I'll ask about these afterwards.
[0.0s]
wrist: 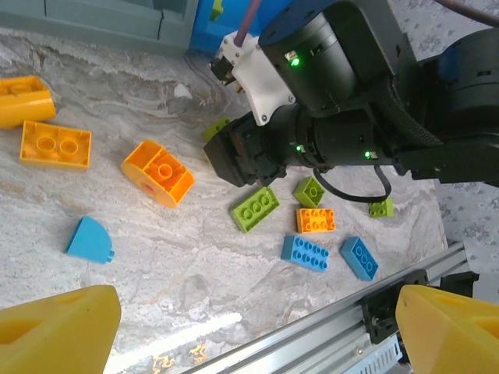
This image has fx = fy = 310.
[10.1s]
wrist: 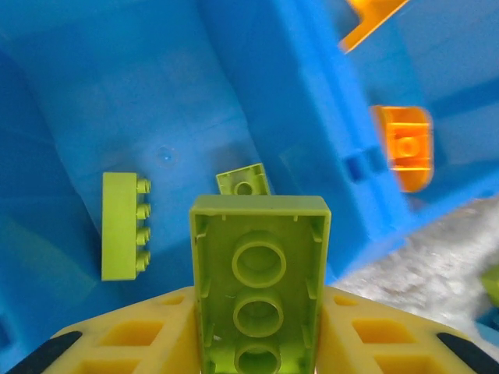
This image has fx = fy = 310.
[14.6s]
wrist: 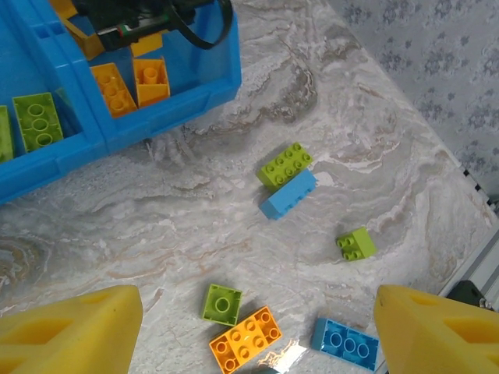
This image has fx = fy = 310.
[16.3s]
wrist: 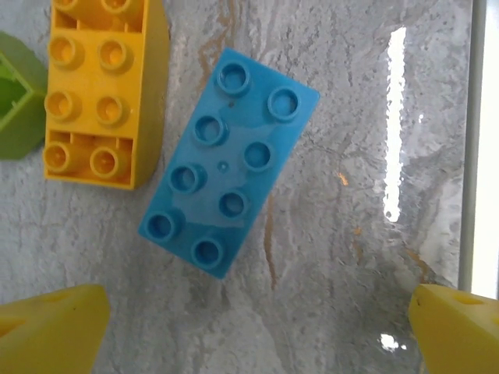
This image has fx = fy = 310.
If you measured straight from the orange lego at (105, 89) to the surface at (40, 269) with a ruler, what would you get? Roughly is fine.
3 in.

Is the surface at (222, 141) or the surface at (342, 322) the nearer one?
The surface at (222, 141).

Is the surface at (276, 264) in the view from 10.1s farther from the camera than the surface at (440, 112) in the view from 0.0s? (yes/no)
No.

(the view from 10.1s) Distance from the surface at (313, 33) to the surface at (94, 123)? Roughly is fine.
6 in.

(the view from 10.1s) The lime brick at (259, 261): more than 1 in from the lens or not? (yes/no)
Yes.

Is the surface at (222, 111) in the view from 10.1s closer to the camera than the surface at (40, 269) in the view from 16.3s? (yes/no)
No.

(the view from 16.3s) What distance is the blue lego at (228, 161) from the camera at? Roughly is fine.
4 in.

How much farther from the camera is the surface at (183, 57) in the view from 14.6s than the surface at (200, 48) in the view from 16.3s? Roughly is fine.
10 in.

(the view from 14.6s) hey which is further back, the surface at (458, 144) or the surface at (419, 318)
The surface at (458, 144).

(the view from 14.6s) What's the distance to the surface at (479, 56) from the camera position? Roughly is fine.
18 in.

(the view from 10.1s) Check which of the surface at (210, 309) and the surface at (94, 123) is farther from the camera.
The surface at (94, 123).

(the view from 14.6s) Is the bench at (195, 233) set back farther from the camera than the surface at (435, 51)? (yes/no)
No.

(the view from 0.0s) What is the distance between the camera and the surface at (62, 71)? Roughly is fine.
11 in.

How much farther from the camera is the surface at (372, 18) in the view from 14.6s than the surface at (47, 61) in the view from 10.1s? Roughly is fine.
14 in.

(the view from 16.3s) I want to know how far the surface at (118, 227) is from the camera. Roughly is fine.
5 in.

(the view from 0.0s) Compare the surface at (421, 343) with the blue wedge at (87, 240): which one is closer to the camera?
The surface at (421, 343).

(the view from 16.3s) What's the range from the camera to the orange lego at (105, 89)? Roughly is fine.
4 in.

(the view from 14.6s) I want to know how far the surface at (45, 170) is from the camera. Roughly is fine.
10 in.

